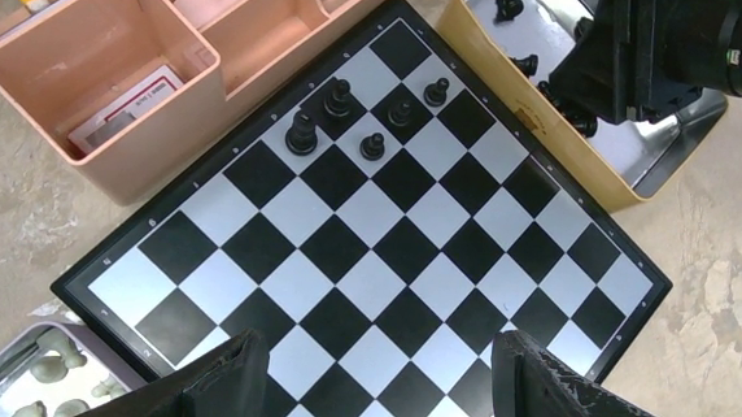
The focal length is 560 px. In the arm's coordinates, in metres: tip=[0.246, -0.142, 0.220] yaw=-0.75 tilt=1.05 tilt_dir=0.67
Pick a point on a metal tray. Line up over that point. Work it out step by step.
Metal tray: pixel (646, 148)
Going straight down, the gripper lands at: (321, 351)
Gap right in the picture ≈ 0.242 m
Gap up in the picture ≈ 0.154 m
Picture right, in the arm's axes = (cos(yaw), sin(yaw)) = (cos(-0.75), sin(-0.75)) = (0.732, -0.682)
Picture up, in the arm's axes = (-sin(yaw), cos(yaw)) = (0.682, 0.732)
Move = gap right × picture right + gap up × picture up = 0.242 × (0.732, -0.682) + 0.154 × (0.682, 0.732) = (0.282, -0.052) m
Target = tip + move = (0.246, -0.142) + (0.282, -0.052) = (0.528, -0.194) m
Length of the move = √(0.282² + (-0.052)²) = 0.287 m
Lined up already (within 0.02 m)? 0.287 ≥ 0.02, so no
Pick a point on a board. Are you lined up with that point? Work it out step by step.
Board: pixel (382, 259)
Going straight down, the gripper lands at: (321, 351)
Gap right in the picture ≈ 0.035 m
Gap up in the picture ≈ 0.057 m
Picture right, in the arm's axes = (cos(yaw), sin(yaw)) = (cos(-0.75), sin(-0.75)) = (0.732, -0.682)
Picture up, in the arm's axes = (-sin(yaw), cos(yaw)) = (0.682, 0.732)
Move = gap right × picture right + gap up × picture up = 0.035 × (0.732, -0.682) + 0.057 × (0.682, 0.732) = (0.064, 0.018) m
Target = tip + move = (0.246, -0.142) + (0.064, 0.018) = (0.310, -0.124) m
Length of the move = √(0.064² + 0.018²) = 0.066 m
Lined up (within 0.02 m)? 0.066 ≥ 0.02, so no
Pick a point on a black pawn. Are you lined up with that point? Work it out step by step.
Black pawn: pixel (436, 92)
Going straight down, the gripper lands at: (321, 351)
Gap right in the picture ≈ 0.067 m
Gap up in the picture ≈ 0.165 m
Picture right, in the arm's axes = (cos(yaw), sin(yaw)) = (cos(-0.75), sin(-0.75)) = (0.732, -0.682)
Picture up, in the arm's axes = (-sin(yaw), cos(yaw)) = (0.682, 0.732)
Move = gap right × picture right + gap up × picture up = 0.067 × (0.732, -0.682) + 0.165 × (0.682, 0.732) = (0.162, 0.075) m
Target = tip + move = (0.246, -0.142) + (0.162, 0.075) = (0.408, -0.067) m
Length of the move = √(0.162² + 0.075²) = 0.179 m
Lined up (within 0.02 m)? 0.179 ≥ 0.02, so no
